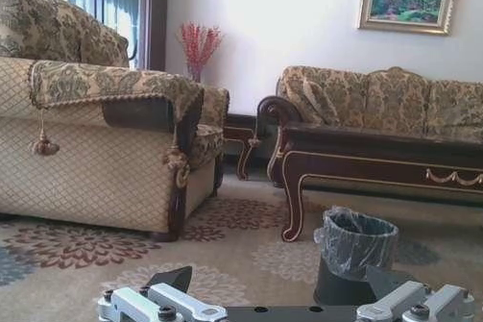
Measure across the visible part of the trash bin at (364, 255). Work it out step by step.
Real size ≈ 20.9 cm
Endpoints: (321, 255), (394, 255)
Size in pixels = 394 - 321 = 73 px
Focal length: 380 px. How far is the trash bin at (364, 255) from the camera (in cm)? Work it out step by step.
Distance = focal length * real size / size in pixels = 380 * 20.9 / 73 = 108.8 cm
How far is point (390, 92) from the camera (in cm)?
328.8
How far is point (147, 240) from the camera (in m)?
1.581
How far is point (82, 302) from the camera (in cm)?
107.0
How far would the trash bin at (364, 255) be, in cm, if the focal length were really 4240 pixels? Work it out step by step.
Distance = focal length * real size / size in pixels = 4240 * 20.9 / 73 = 1213.9 cm
